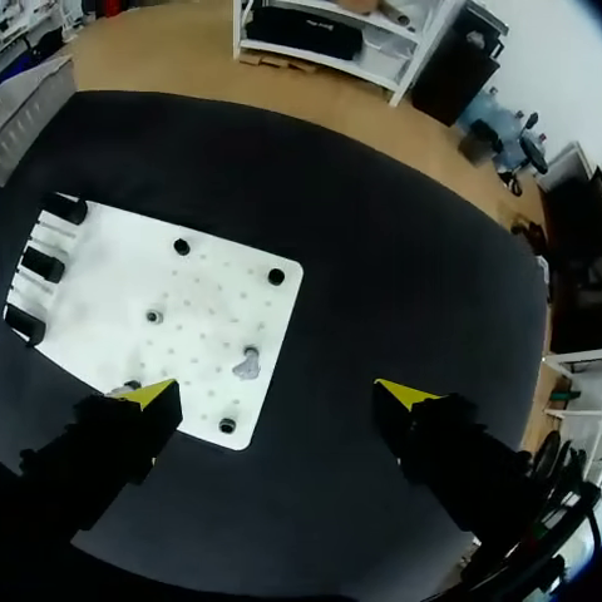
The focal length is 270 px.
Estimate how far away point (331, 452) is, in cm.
19.4
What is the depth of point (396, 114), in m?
1.328
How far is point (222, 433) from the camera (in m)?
0.182
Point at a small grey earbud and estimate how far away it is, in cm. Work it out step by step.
Position in the image: (246, 366)
Edges: (241, 379), (258, 352)
Size in pixels = √((258 - 241)² + (379 - 352)²) = 32 px
Actual size ≈ 2.1 cm
Depth = focal length · actual size / size in pixels = 270 · 2.1 / 32 = 17.7 cm
